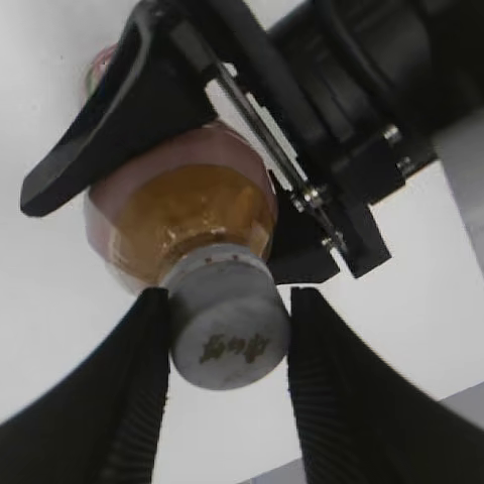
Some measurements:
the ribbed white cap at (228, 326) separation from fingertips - 18 millimetres.
